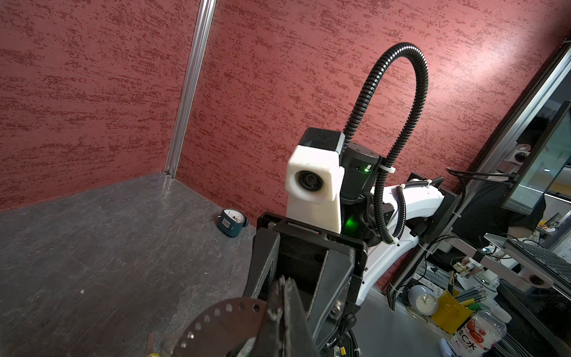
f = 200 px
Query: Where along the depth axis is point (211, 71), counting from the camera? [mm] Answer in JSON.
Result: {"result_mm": 780}
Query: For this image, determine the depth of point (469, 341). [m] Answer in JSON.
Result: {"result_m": 0.600}
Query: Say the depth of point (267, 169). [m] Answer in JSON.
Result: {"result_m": 0.802}
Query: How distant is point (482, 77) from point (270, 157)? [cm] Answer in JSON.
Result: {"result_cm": 68.2}
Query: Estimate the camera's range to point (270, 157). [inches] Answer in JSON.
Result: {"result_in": 31.1}
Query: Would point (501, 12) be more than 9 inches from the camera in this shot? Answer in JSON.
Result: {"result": true}
